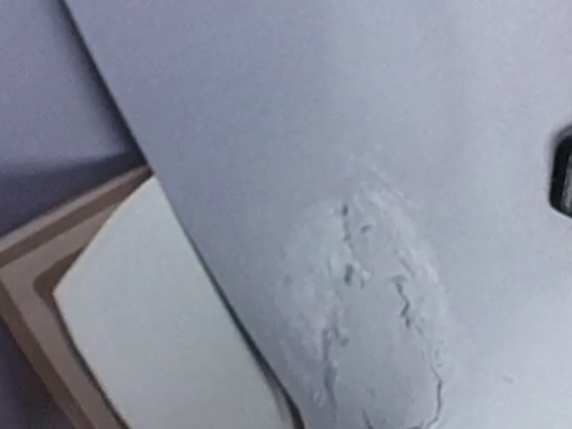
Input: Is the spot at pixel (502, 132) at a shallower depth than the spot at pixel (165, 33)? Return JSON.
Output: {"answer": false}
Input: Is the spot at pixel (248, 88) at a shallower depth than the spot at pixel (373, 407)? Return JSON.
Output: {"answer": true}
Input: Estimate the distance from the camera to the spot at pixel (461, 30). I need it in millimetres. Return JSON.
Output: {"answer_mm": 90}
Input: Give me the depth of the spot at pixel (426, 40). I need it in millimetres. Return JSON.
Output: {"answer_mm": 88}
Input: How far would I have to move to get from the spot at pixel (426, 40) to the spot at pixel (382, 345) in a straight line? I need it in millimetres. Return JSON.
Output: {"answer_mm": 52}
Input: How far is it from the spot at pixel (373, 407) over to the spot at pixel (165, 33)? I need it in millimetres. Return JSON.
Output: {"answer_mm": 72}
